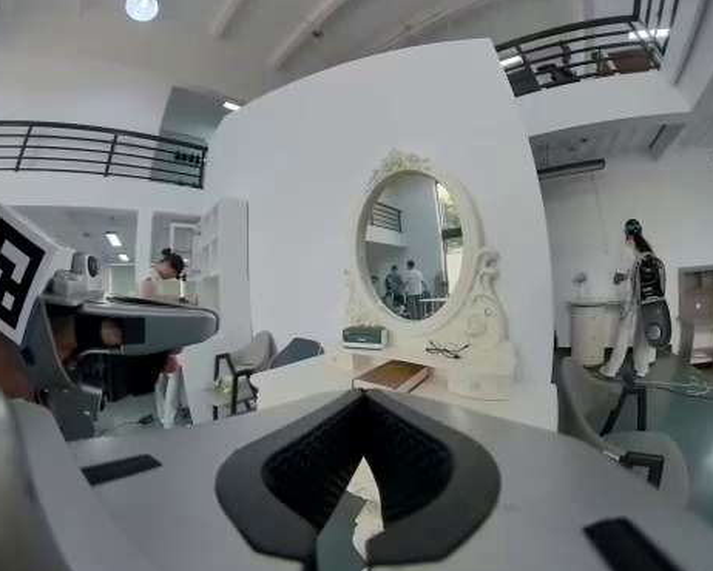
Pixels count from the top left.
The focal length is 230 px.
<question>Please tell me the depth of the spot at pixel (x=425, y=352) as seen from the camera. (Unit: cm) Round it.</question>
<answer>77 cm.</answer>
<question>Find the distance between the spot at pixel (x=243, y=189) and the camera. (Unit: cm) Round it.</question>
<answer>197 cm.</answer>
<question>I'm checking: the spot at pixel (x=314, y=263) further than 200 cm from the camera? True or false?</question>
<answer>False.</answer>
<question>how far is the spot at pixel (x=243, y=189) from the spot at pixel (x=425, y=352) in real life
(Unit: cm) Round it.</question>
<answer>210 cm.</answer>
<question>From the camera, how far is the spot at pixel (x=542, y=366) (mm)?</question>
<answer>568 mm.</answer>
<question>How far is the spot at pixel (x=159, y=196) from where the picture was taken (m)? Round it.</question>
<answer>2.79 m.</answer>
